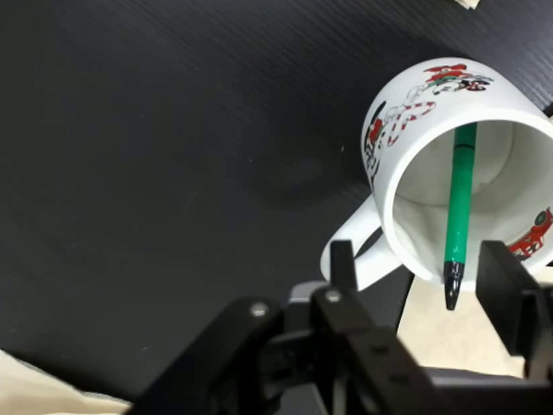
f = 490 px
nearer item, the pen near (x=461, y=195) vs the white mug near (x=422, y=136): white mug
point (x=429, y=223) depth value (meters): 0.286
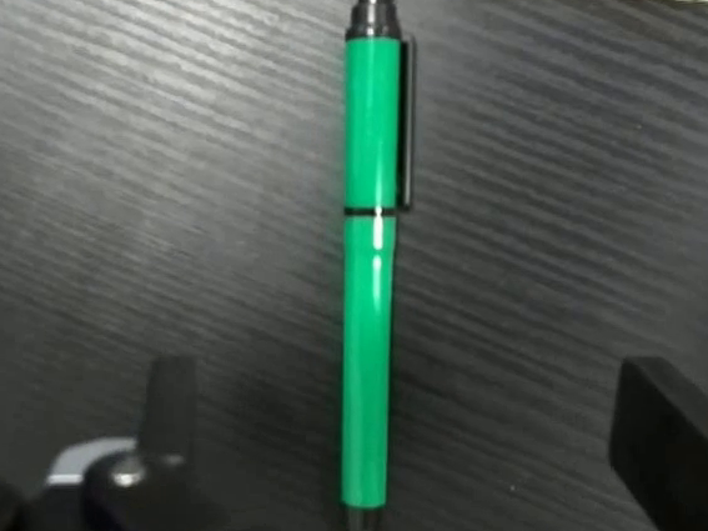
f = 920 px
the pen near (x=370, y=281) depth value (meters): 0.203
